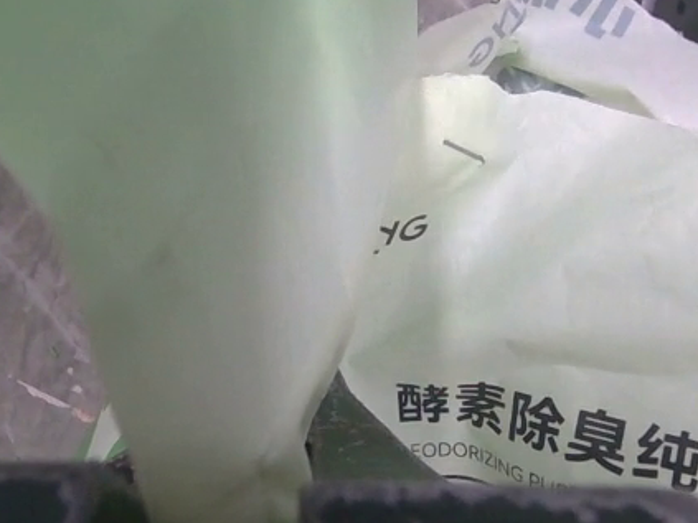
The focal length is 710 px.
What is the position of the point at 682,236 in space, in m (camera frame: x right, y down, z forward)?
(0.065, -0.005, 0.140)

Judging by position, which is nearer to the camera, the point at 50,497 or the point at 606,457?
the point at 50,497

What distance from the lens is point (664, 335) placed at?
0.143 meters

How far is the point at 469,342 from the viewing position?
0.151 meters

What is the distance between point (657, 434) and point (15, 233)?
29.0 centimetres

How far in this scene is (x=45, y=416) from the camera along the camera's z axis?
303 millimetres

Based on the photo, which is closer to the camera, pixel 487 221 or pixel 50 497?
pixel 50 497

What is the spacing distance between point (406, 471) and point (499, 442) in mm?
82

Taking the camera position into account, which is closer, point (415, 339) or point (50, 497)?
point (50, 497)

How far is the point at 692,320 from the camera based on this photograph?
0.462ft

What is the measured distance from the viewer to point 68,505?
0.033m

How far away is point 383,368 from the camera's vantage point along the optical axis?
0.506 ft

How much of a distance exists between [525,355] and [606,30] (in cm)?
7.4

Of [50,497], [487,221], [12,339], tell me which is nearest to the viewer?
[50,497]

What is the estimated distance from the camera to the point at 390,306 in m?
0.153

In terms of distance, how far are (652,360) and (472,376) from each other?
0.036 m

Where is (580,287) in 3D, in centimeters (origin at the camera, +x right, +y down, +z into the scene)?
(4.6, 0.5, 14.5)

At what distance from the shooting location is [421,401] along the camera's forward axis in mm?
156

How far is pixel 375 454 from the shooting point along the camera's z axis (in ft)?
0.277

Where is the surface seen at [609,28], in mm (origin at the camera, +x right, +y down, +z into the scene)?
(58, -51, 159)

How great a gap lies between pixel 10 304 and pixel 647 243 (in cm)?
27.6

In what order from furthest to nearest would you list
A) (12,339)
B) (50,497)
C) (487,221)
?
(12,339) > (487,221) > (50,497)
